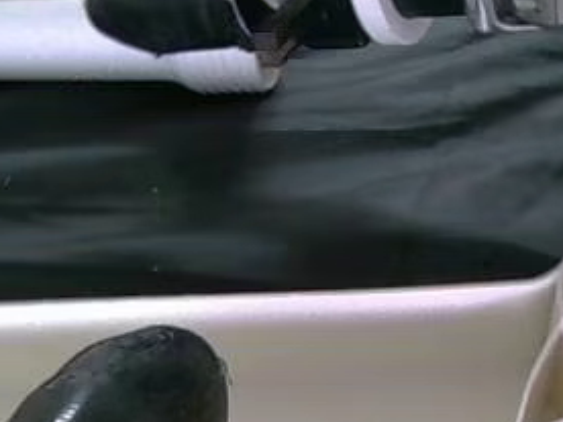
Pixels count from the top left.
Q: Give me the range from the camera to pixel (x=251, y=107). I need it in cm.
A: 36.3 cm
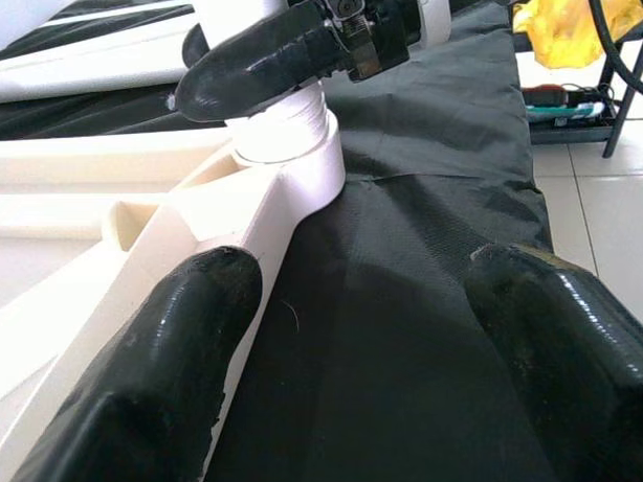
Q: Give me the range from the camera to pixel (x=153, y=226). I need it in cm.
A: 16.7 cm
